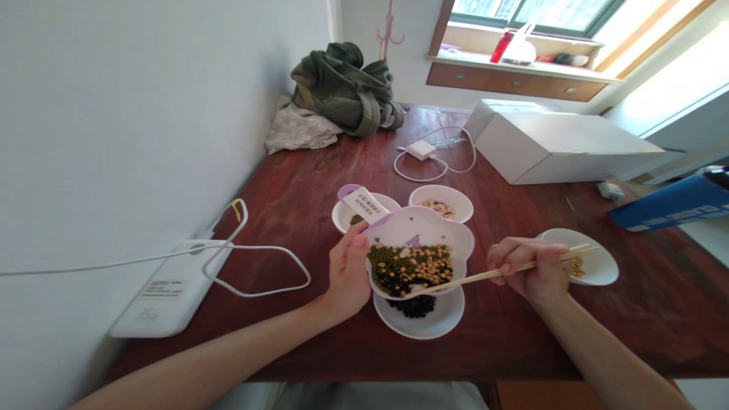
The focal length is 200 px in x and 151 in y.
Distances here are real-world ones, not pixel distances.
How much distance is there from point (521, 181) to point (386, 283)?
1.522 feet

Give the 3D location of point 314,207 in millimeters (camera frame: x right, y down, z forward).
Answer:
(-98, 6, 401)

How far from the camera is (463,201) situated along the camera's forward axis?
364 millimetres

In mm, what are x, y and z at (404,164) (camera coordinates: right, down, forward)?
(108, -142, 505)

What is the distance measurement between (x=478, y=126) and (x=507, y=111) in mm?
79

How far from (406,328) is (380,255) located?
0.379ft

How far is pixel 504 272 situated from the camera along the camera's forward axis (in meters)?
0.194

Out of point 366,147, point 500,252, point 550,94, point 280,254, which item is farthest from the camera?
point 550,94

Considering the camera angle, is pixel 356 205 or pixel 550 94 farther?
pixel 550 94

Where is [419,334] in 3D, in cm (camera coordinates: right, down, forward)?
(6.4, 19.7, 22.1)

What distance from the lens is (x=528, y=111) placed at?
489 mm

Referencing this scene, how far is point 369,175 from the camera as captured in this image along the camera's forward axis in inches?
18.47

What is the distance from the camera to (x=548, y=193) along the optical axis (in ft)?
1.487

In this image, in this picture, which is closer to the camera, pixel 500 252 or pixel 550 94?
pixel 500 252

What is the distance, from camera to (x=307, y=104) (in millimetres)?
520

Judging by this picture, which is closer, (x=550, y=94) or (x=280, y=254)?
(x=280, y=254)

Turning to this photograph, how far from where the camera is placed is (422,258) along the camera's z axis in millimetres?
258

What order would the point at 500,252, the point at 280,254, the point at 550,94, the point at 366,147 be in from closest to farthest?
the point at 500,252 < the point at 280,254 < the point at 366,147 < the point at 550,94

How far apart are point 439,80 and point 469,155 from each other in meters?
1.479

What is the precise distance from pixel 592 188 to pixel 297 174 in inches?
30.52

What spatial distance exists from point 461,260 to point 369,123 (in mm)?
477

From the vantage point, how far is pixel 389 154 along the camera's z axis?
20.82 inches

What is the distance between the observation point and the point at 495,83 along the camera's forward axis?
1.430m
